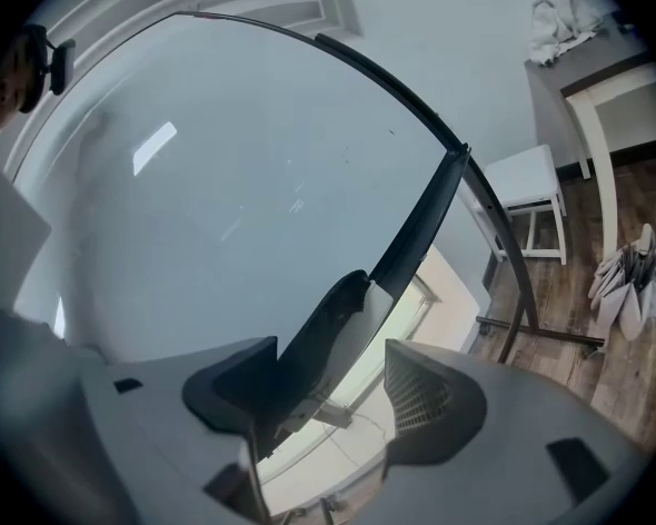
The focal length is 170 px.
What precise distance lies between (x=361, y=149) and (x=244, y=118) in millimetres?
140

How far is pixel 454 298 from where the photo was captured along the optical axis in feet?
2.590

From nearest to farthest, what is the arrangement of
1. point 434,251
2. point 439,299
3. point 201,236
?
point 201,236, point 434,251, point 439,299

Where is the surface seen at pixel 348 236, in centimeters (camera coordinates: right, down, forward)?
(2.0, -2.6, 16.3)

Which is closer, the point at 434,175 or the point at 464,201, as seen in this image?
the point at 434,175

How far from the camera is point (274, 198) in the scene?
5.82 inches

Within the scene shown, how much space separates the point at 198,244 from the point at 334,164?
0.156 meters

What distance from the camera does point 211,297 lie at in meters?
0.131

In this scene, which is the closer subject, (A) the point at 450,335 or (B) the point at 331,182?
(B) the point at 331,182

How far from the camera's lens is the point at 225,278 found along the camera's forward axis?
0.442 feet

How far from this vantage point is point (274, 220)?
14.7 centimetres

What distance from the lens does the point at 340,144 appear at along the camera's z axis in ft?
0.545

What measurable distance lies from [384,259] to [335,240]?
56mm

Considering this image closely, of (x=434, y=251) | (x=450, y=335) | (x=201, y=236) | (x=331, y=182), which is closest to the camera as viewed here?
(x=201, y=236)

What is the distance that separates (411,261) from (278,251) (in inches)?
4.80

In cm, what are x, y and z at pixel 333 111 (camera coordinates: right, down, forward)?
(0.6, -18.7, 16.6)

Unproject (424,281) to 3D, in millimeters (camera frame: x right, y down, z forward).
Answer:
(568, 116, 908)

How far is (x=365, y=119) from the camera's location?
0.176 m

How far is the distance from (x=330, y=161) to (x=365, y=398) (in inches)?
43.52

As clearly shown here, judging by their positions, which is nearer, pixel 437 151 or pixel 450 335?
pixel 437 151

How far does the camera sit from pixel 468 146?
17.6cm

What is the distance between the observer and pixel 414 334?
100.9 centimetres

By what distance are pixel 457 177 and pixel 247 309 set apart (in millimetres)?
272
